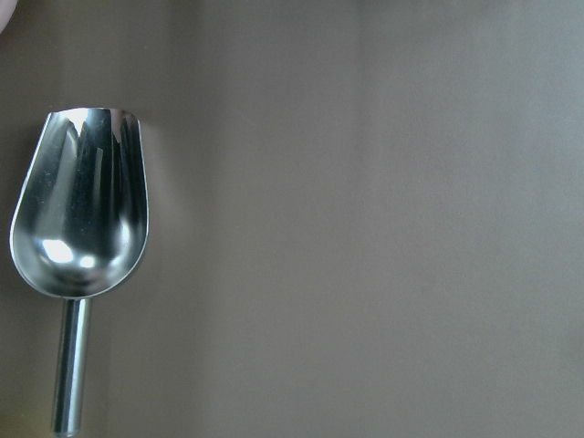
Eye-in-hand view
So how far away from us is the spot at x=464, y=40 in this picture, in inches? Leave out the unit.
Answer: 13.6
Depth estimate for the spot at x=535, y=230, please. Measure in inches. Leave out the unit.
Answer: 13.9
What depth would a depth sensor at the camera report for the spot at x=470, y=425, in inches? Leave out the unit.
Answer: 14.1
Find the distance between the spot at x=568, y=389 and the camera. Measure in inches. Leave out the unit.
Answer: 14.2
